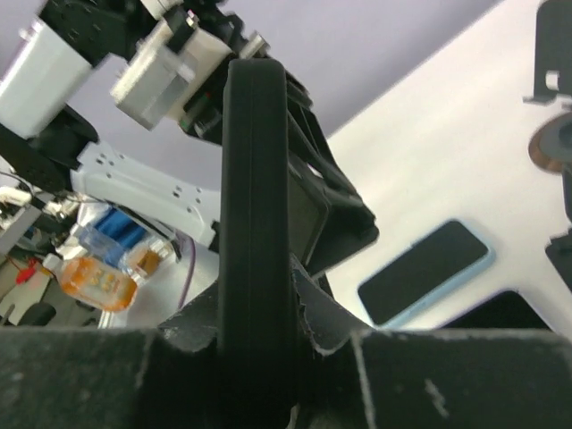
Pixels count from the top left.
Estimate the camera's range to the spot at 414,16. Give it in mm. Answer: About 722 mm.
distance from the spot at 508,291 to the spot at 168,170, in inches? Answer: Around 25.9 in.
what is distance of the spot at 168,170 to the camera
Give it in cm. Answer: About 81.1 cm from the camera.
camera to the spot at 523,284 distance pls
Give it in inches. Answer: That's 14.7 in.
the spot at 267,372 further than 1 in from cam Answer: Yes.
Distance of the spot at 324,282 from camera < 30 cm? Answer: No.
